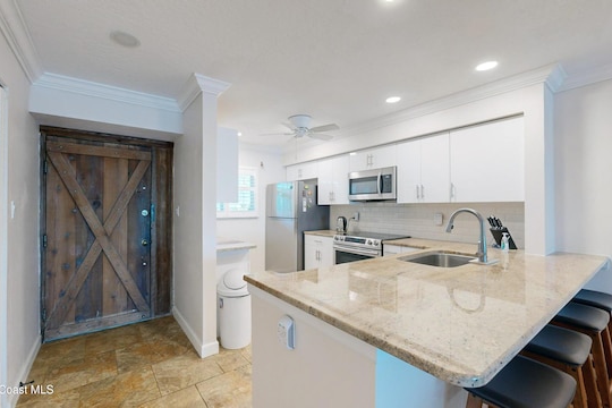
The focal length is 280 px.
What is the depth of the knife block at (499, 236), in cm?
267.9
